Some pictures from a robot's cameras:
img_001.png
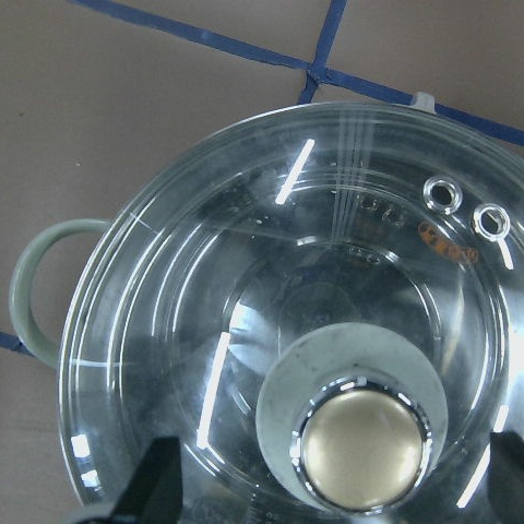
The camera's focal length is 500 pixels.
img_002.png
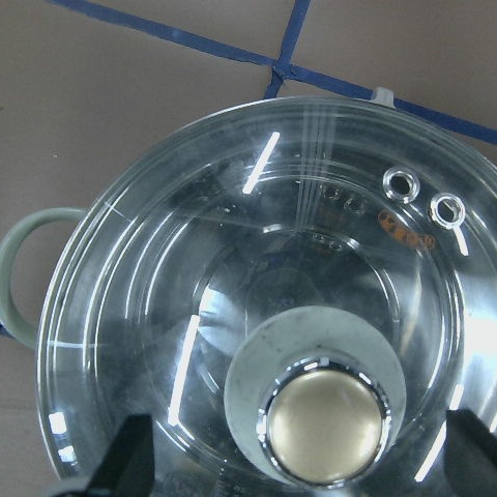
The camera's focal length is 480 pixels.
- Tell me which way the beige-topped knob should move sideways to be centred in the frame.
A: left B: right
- A
